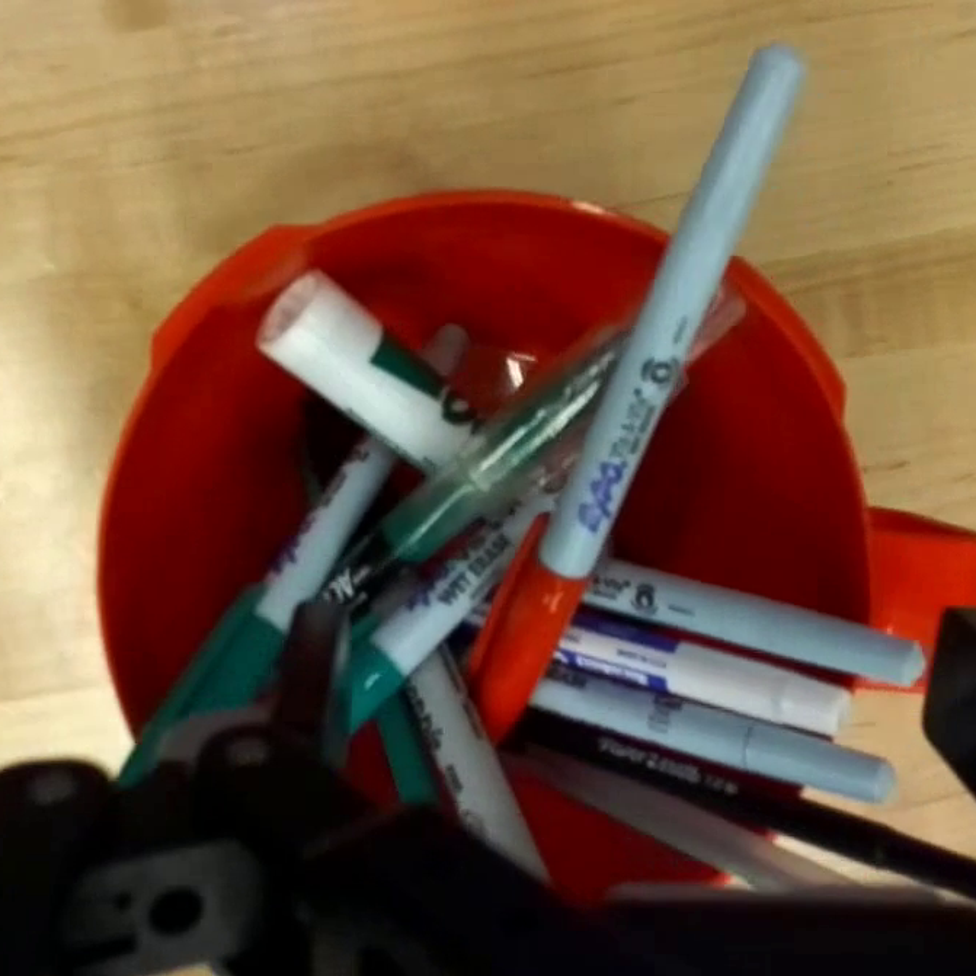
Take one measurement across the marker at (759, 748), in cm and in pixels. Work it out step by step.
True span: about 6.8 cm
Opposite edges: (539, 684), (894, 788)
Apparent span = sqrt((894 - 539)^2 + (788 - 684)^2) = 370 px
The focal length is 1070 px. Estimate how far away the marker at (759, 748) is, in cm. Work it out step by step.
Depth = focal length * true span / apparent span = 1070 * 6.8 / 370 = 19.7 cm
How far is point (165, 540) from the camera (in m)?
0.214
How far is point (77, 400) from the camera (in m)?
0.268
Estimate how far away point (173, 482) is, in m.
0.212
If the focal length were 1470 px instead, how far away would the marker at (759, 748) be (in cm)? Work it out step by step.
Depth = focal length * true span / apparent span = 1470 * 6.8 / 370 = 27.0 cm
